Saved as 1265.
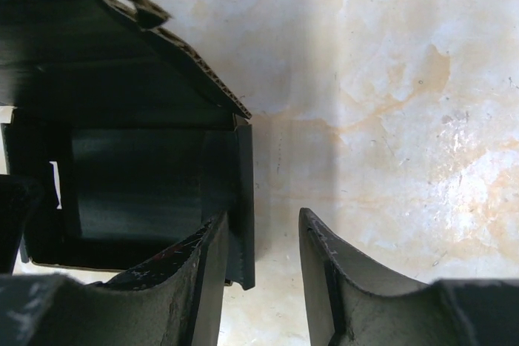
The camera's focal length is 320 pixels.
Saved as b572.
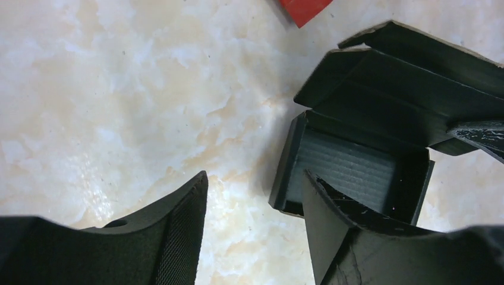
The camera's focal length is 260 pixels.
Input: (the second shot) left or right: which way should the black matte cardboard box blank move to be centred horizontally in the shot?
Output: left
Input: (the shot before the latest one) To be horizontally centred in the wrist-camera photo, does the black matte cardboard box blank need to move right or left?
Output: right
